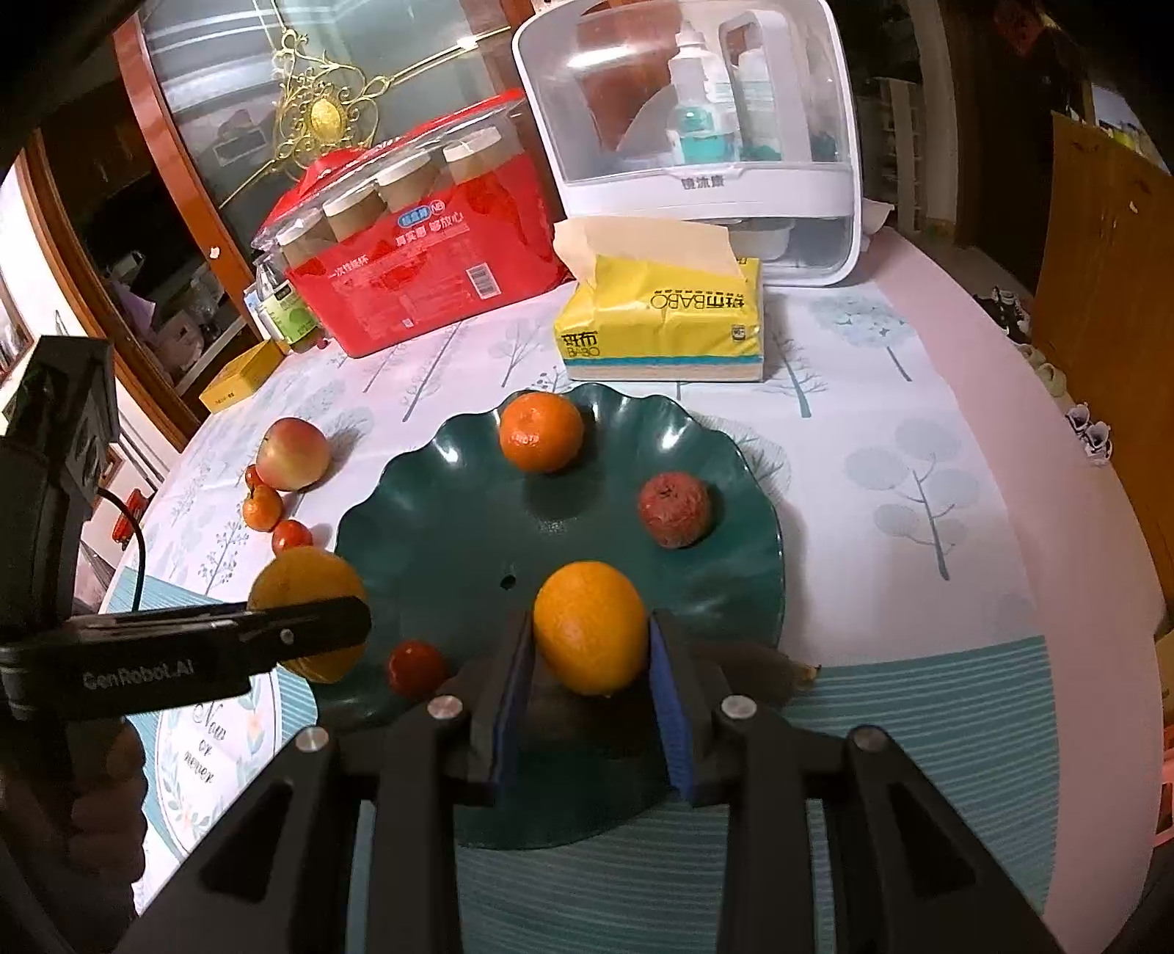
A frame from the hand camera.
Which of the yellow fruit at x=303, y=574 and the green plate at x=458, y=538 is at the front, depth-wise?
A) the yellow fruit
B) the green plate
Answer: A
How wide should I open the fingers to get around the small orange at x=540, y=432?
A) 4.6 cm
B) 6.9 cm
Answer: A
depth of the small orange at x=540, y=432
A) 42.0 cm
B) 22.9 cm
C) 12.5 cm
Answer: B
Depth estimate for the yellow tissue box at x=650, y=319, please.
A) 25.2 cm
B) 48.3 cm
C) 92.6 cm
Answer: A
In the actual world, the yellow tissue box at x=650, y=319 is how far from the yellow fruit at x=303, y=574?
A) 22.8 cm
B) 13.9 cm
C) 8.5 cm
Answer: A
